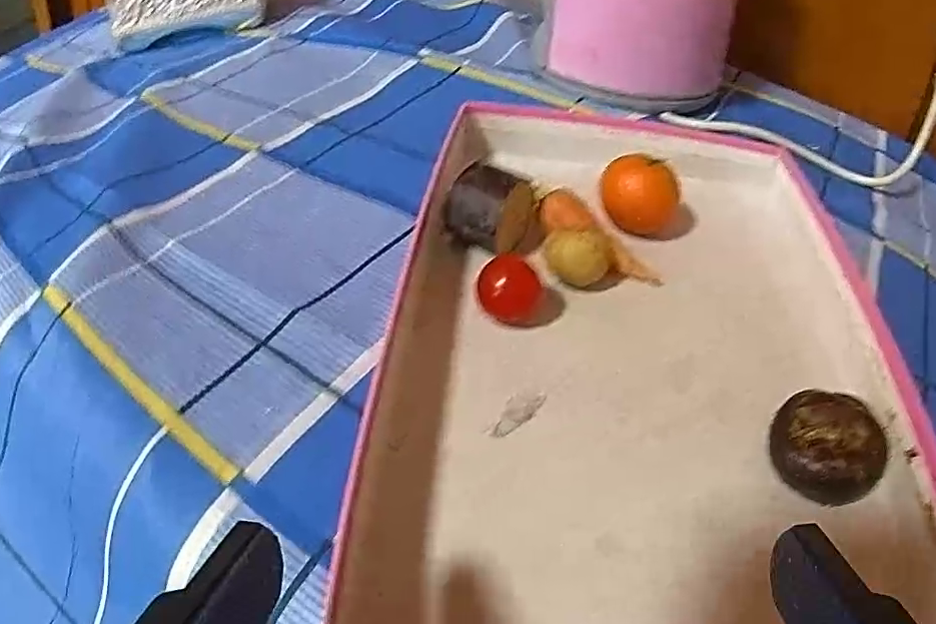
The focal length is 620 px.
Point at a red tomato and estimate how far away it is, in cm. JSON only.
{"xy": [511, 289], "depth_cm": 22.9}
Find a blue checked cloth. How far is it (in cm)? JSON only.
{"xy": [130, 212], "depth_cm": 27.5}
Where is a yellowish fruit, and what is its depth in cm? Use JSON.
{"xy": [578, 257], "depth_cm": 24.7}
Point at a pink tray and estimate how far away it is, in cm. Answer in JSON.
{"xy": [385, 373], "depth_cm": 18.7}
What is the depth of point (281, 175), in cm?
31.6
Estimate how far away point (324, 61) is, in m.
0.436
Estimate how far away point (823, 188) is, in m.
0.355
